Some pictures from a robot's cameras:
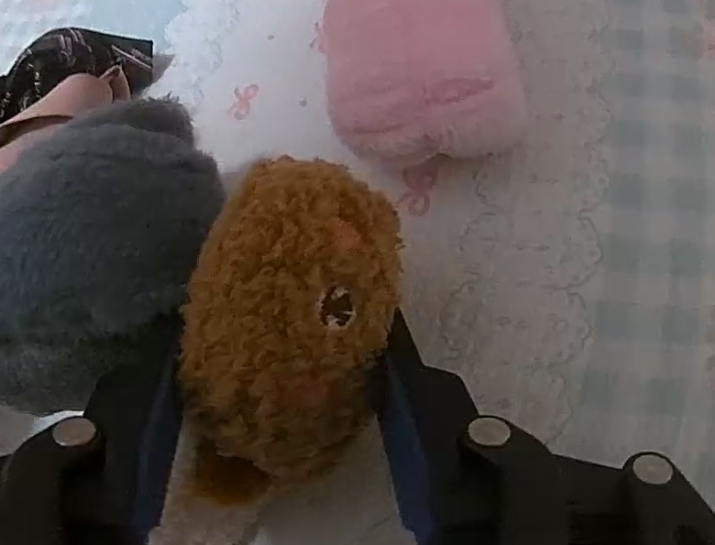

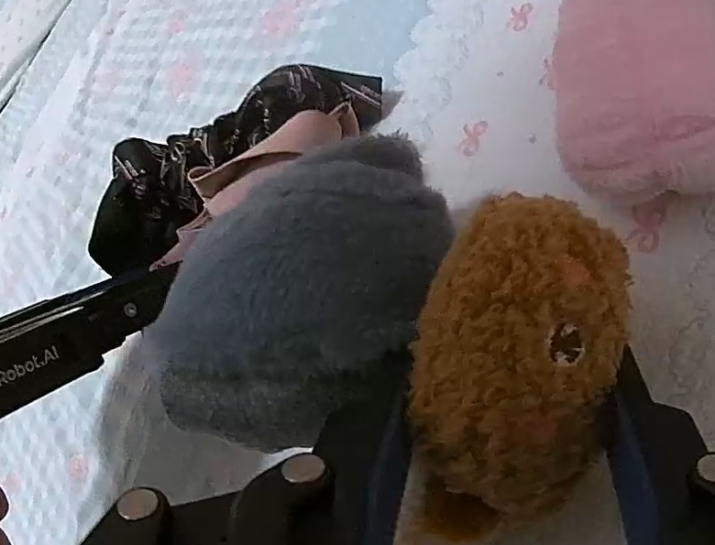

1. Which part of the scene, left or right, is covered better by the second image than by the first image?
Left.
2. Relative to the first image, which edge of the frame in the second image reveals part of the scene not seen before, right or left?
Left.
